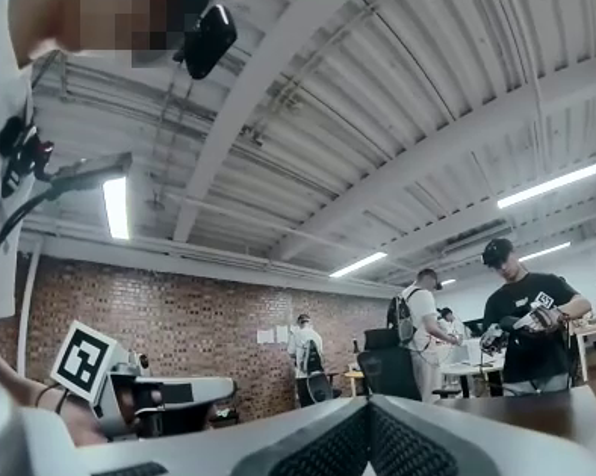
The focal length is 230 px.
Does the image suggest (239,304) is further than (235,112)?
Yes

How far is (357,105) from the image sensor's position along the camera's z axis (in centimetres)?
185.2

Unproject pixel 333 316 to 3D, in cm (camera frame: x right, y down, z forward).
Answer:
(73.6, 172.0, 478.1)

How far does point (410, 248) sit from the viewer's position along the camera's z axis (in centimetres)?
367.7

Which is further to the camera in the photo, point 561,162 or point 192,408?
point 561,162

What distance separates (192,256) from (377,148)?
300.8 cm

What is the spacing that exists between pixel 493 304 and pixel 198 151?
2.777 meters

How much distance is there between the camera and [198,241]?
3911mm

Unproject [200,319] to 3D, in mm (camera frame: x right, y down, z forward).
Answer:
(-1534, 1174, 3375)

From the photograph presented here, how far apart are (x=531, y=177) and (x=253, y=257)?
14.172ft

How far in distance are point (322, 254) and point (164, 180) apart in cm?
292.7

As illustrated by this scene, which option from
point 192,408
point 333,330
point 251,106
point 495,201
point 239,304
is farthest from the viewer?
point 333,330

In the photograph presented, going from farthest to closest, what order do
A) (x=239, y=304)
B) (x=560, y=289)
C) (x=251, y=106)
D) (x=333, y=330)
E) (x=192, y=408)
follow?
(x=333, y=330)
(x=239, y=304)
(x=251, y=106)
(x=560, y=289)
(x=192, y=408)

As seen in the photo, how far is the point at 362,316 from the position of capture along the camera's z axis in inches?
207.41

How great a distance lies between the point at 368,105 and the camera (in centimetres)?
183.8

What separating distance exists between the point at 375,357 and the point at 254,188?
2.307 meters

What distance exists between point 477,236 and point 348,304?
3.231m

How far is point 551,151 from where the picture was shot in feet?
5.479

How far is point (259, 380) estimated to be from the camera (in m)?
3.366

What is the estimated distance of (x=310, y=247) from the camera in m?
4.201

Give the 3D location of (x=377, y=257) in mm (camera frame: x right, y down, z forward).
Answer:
(1136, 264, 3160)

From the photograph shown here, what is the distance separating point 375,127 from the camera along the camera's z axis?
6.668 ft

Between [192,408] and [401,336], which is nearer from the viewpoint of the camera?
[192,408]
